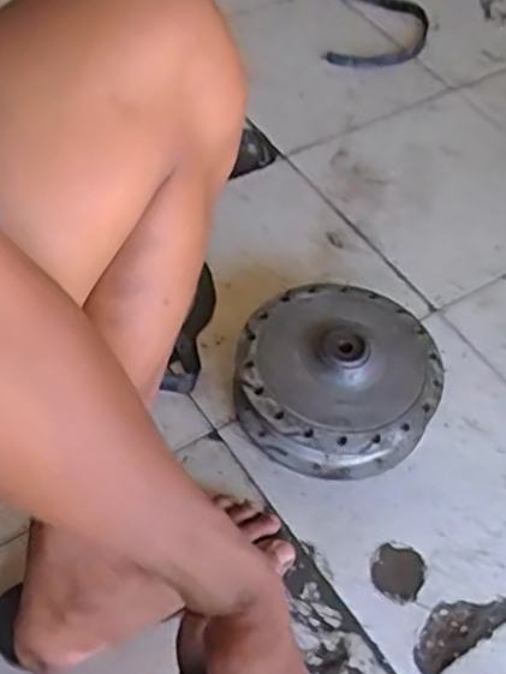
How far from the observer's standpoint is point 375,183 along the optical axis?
3.160 feet

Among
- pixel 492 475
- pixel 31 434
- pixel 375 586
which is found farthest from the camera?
pixel 492 475

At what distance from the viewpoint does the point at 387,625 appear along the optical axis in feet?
2.081

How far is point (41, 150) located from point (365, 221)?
60.4cm

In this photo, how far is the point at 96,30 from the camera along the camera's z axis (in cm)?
39.5

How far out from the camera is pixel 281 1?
1.241 meters

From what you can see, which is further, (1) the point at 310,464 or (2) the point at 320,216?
(2) the point at 320,216

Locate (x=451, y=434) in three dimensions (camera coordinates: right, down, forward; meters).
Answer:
(0.201, 0.099, 0.756)

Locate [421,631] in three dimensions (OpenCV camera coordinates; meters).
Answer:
(0.147, 0.257, 0.634)

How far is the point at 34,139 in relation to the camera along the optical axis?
14.94 inches

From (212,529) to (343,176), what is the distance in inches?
25.76

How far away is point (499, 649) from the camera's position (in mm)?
631

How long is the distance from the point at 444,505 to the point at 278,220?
40.2cm

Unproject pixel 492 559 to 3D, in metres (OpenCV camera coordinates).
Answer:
(0.221, 0.206, 0.680)

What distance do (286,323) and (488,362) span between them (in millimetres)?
239

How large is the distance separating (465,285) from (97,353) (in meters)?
0.610

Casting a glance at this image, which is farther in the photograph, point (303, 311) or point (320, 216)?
point (320, 216)

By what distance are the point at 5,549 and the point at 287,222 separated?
501 millimetres

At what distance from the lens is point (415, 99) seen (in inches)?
43.36

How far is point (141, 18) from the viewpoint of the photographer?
403 millimetres

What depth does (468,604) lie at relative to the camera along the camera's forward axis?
0.653m

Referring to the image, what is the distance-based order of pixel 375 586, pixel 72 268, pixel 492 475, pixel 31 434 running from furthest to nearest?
pixel 492 475
pixel 375 586
pixel 72 268
pixel 31 434

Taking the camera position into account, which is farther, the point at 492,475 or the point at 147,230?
the point at 492,475
